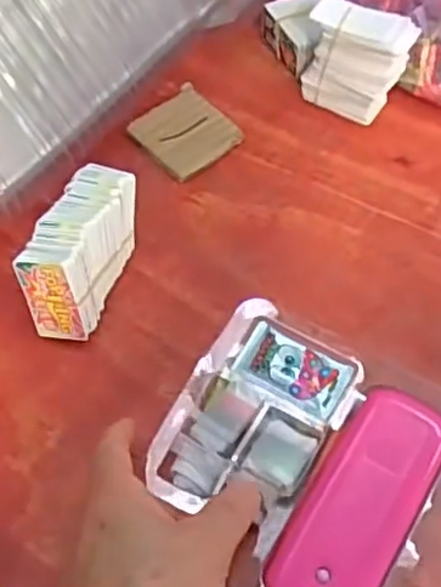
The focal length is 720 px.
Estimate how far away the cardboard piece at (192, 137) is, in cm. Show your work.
Opposite edges: (158, 105), (216, 161)
Real size ~ 5.5 cm
Size in pixels = sqrt((216 - 158)**2 + (161 - 105)**2) = 81 px
Depth = focal length * real size / size in pixels = 720 * 5.5 / 81 = 48.9 cm
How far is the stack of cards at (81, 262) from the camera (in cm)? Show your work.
Opposite edges: (119, 169), (39, 335)
Real size ~ 10.4 cm
Size in pixels = sqrt((119 - 39)**2 + (335 - 169)**2) = 184 px
Depth = focal length * real size / size in pixels = 720 * 10.4 / 184 = 40.7 cm
